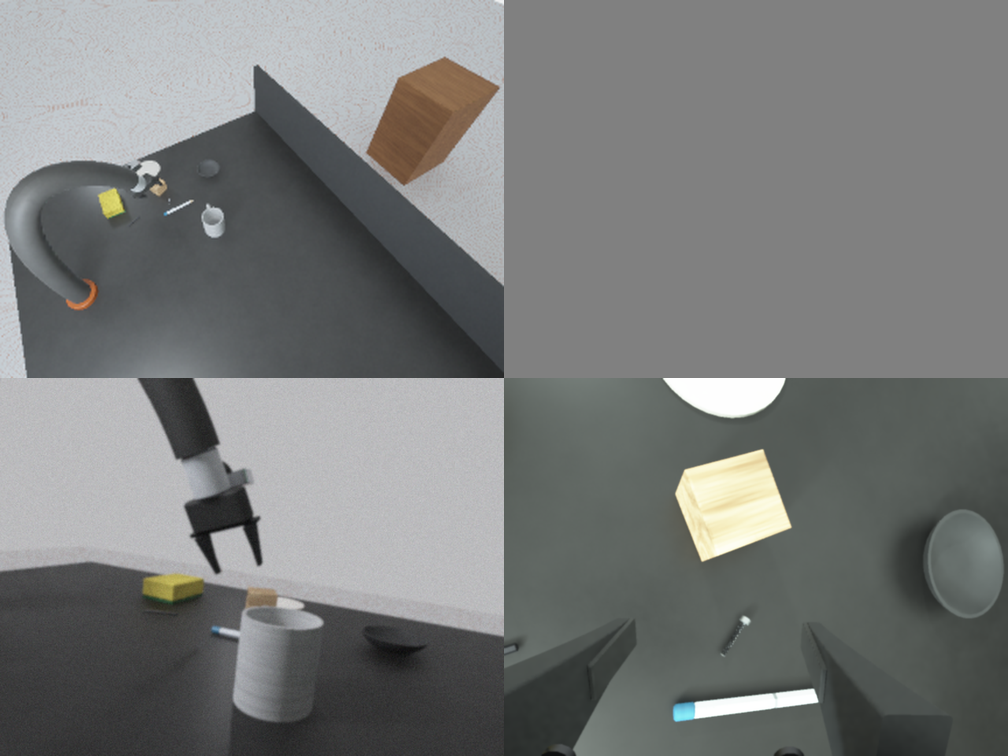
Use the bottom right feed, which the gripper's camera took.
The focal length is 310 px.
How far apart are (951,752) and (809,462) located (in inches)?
11.00

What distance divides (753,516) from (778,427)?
0.323ft

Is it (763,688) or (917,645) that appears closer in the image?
(763,688)

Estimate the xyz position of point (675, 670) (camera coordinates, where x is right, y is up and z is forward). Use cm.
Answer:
(-5.1, -6.5, 19.1)

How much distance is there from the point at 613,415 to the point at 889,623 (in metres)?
0.25

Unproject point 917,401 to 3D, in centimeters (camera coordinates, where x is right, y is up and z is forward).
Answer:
(14.7, 15.1, 27.9)

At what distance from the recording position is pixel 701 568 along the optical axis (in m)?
0.20

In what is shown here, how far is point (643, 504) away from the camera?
19.0cm

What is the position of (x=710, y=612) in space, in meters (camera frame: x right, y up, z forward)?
(-0.030, -0.030, 0.201)

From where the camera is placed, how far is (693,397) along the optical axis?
201mm

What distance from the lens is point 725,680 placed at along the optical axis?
0.20m

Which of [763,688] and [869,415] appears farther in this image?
[869,415]

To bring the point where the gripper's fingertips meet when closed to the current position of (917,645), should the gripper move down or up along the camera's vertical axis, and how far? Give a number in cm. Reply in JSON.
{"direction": "down", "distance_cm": 4.3}

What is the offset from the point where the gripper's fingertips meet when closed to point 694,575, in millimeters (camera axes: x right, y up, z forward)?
(-26, 19, 83)

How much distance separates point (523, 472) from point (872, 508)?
0.24 metres

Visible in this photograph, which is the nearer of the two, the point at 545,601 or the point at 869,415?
the point at 545,601

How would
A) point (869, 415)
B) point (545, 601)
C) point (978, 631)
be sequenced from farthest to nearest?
1. point (978, 631)
2. point (869, 415)
3. point (545, 601)

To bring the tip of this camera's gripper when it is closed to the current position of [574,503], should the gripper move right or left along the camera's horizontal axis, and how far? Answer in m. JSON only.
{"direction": "left", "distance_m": 0.091}

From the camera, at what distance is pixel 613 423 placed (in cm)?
18.7

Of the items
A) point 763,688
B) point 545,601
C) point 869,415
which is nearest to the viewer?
point 545,601

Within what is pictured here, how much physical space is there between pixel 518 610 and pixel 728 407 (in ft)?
0.58

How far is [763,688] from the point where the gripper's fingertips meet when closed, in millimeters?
113

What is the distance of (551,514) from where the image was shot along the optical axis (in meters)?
0.17

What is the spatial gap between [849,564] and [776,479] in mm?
88

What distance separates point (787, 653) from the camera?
219 millimetres

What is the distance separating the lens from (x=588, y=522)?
0.18 metres

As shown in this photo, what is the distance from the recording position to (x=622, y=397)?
189 mm
